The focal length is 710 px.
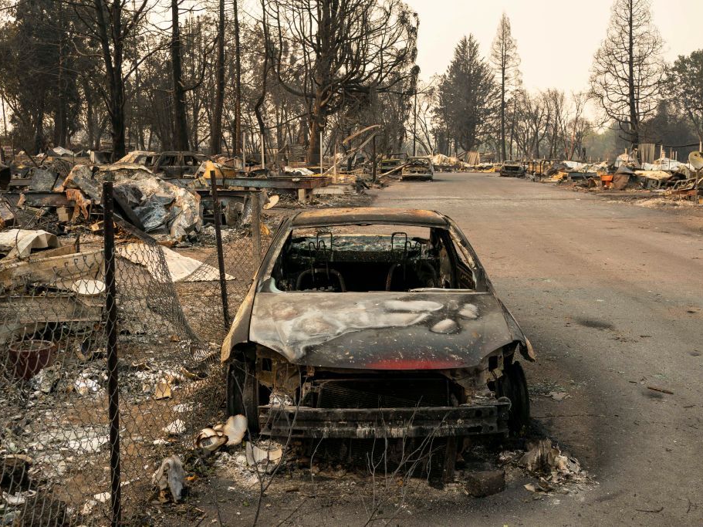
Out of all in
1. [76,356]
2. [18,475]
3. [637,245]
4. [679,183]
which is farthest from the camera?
[679,183]

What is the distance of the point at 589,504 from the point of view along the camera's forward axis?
3.55m

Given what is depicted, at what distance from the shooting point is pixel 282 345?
388 cm

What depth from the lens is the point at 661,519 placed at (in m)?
3.39

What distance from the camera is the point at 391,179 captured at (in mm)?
40400

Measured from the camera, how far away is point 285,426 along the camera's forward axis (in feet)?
11.8

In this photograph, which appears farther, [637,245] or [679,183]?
[679,183]

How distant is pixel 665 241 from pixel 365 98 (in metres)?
26.5

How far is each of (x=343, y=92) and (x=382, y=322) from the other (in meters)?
34.5

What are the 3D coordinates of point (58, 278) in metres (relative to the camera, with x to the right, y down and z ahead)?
(-2.49, 0.13, 6.08)

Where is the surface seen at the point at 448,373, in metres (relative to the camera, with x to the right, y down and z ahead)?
(0.52, 0.59, 3.81)

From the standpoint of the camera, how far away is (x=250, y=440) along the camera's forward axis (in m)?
4.12

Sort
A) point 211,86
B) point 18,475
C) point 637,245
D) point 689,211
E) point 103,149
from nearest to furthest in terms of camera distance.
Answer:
point 18,475
point 637,245
point 689,211
point 103,149
point 211,86

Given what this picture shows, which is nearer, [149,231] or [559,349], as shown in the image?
[559,349]

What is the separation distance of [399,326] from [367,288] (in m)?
2.01

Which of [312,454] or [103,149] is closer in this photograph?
[312,454]

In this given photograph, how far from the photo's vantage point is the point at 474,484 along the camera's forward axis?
3635 millimetres

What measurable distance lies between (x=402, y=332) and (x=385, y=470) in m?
0.78

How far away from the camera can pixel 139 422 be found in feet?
15.0

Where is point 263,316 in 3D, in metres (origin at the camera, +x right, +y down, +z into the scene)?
(-0.52, 0.32, 4.25)

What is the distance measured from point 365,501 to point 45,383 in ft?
8.78

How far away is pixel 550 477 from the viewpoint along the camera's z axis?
3.83 m

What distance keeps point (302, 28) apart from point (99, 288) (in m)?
31.5
